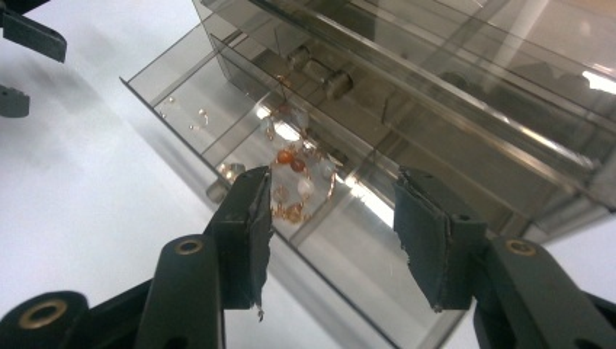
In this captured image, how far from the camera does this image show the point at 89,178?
24.0 cm

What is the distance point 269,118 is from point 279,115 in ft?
0.044

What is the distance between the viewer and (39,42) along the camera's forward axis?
0.244 meters

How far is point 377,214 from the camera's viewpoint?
0.670 ft

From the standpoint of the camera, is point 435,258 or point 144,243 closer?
point 435,258

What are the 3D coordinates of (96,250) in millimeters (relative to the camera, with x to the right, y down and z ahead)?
(-144, 52, 214)

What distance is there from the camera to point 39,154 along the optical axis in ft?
0.836

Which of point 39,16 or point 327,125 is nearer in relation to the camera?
point 327,125

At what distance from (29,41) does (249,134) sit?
18.5 centimetres

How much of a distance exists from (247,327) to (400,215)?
5.17 inches

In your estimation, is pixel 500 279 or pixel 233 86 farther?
pixel 233 86

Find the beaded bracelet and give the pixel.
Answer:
[294, 186]

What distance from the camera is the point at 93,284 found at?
0.204m

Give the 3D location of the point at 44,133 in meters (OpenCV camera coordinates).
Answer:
(-0.223, -0.034, 0.265)

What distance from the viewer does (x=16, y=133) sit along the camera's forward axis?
0.267m

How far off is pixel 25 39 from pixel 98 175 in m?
0.119

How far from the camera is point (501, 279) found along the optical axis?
0.061 metres

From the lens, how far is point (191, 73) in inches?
10.98
